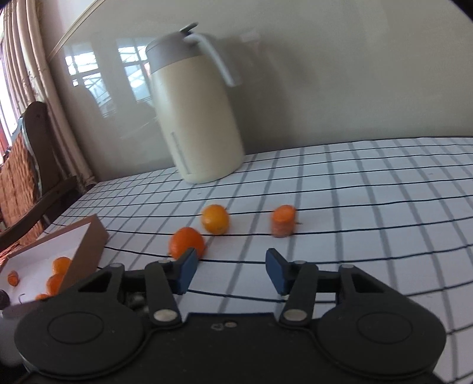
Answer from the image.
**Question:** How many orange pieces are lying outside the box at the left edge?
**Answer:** There are three orange pieces outside the box.

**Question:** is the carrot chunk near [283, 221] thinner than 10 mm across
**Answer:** no

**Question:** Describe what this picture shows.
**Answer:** A black gripper is in front of some small orange pieces on a white surface with dark checked lines, with a brown and white box at the left and a tall cream-colored container behind.

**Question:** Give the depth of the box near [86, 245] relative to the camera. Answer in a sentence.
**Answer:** The box near [86, 245] sits 256 mm from the camera.

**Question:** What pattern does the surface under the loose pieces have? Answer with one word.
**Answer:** Checked

